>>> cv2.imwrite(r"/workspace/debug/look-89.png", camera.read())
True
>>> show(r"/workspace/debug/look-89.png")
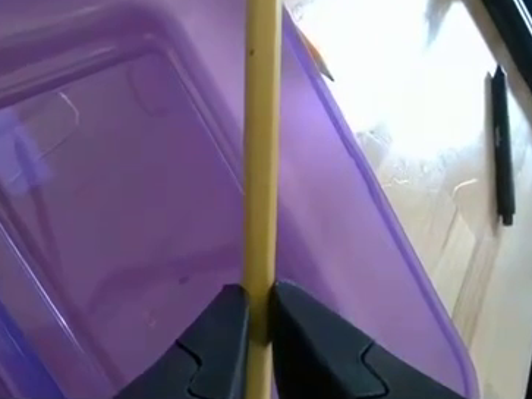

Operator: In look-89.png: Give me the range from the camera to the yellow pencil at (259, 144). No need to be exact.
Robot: It's roughly 96 millimeters from the lens.
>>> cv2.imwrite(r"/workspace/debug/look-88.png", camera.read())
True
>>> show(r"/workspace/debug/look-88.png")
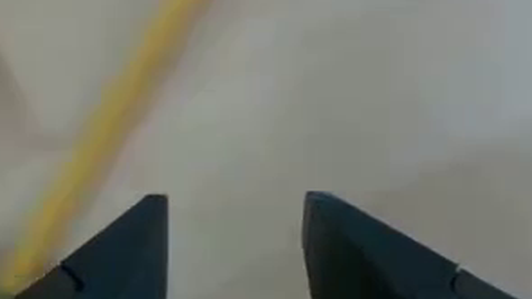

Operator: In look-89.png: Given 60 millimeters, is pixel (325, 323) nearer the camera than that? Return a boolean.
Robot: false
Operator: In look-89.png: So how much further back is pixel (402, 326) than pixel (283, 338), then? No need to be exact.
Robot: By about 170 millimeters.
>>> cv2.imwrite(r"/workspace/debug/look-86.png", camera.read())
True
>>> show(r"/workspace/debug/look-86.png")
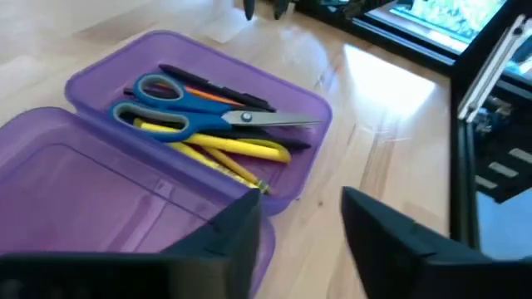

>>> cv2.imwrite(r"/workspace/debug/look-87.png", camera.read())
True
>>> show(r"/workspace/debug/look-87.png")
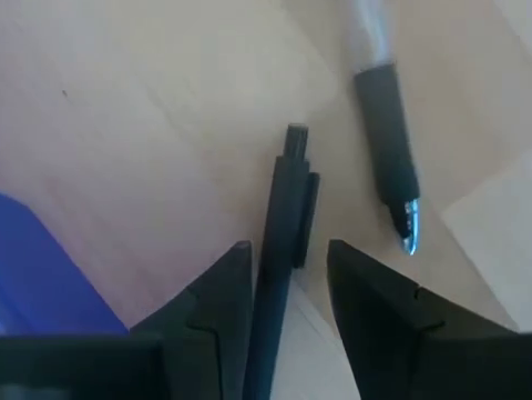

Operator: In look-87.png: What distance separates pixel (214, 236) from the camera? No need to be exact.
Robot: The depth is 109 millimeters.
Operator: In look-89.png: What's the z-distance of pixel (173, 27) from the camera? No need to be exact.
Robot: Close to 194 millimeters.
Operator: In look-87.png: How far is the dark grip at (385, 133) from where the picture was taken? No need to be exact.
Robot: The depth is 101 millimeters.
